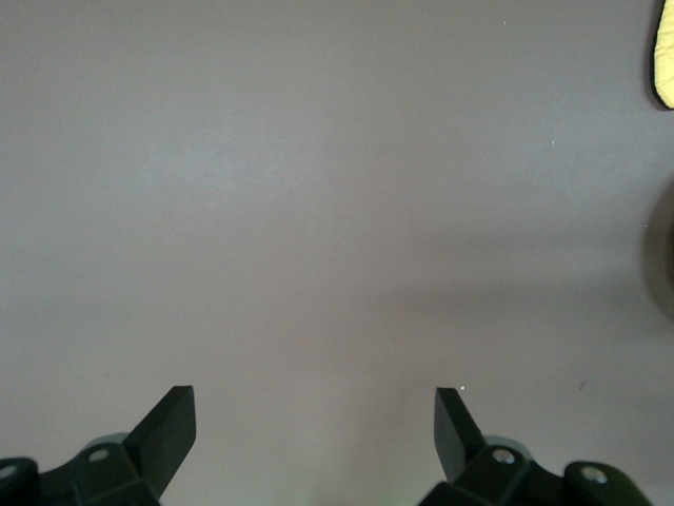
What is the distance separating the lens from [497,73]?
1.880 feet

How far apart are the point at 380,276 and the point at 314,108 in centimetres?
26.7

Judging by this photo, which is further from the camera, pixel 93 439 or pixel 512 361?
pixel 93 439

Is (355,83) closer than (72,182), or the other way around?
(355,83)

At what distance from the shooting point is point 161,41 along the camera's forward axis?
583mm

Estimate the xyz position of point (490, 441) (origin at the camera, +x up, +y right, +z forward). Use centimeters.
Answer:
(-29.1, 23.8, 64.4)

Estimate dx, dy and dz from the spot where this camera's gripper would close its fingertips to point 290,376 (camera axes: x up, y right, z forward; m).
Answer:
(-0.130, -0.071, 0.493)

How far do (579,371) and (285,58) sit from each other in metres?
0.652

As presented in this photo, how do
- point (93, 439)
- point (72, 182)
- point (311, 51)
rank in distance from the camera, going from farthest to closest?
point (93, 439), point (72, 182), point (311, 51)

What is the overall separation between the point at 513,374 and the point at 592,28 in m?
0.513

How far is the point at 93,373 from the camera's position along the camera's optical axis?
0.669 meters

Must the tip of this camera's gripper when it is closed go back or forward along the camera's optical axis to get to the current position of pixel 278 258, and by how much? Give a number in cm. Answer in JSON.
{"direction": "forward", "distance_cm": 46.3}

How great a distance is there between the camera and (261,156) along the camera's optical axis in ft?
1.980

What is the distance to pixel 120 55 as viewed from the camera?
1.930ft

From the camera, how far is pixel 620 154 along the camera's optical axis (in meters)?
0.584

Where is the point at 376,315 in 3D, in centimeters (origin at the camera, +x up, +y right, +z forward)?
(-9.0, 5.6, 63.5)

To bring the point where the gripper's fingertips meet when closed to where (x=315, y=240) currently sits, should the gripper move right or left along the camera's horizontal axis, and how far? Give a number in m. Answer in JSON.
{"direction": "left", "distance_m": 0.027}

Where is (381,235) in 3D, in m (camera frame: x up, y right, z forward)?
(0.033, 0.062, 0.615)

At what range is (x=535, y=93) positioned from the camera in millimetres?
575

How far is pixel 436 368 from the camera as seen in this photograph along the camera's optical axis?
0.645 m

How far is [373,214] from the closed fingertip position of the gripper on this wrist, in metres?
0.467

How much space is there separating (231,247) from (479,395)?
18.01 inches

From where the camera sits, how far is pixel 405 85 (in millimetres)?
580

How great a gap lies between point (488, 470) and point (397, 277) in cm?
52.7

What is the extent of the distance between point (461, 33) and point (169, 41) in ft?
1.368

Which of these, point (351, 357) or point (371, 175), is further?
point (351, 357)

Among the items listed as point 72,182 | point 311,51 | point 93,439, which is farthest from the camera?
point 93,439
